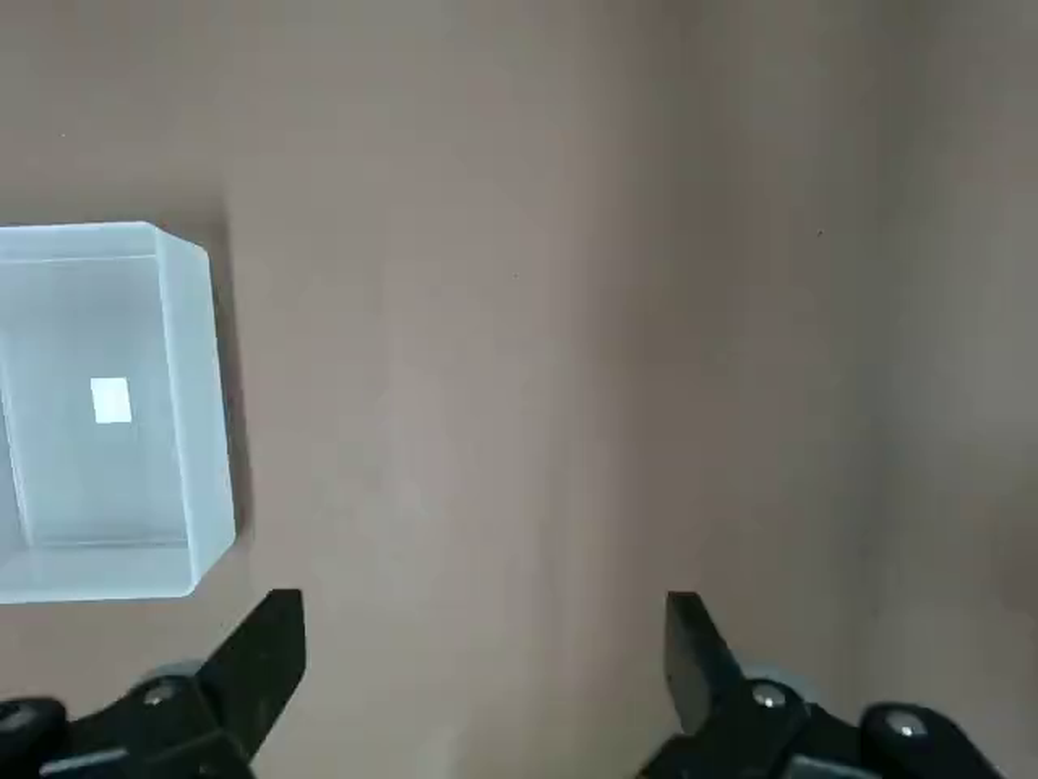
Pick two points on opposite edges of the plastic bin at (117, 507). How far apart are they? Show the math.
Real span ≈ 32.7 cm
Opposite edges: (117, 224), (117, 598)
Span in the image = 598 - 224 = 374 px
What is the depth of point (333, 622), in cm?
66.0
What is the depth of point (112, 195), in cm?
60.2
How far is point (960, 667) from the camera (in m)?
0.66
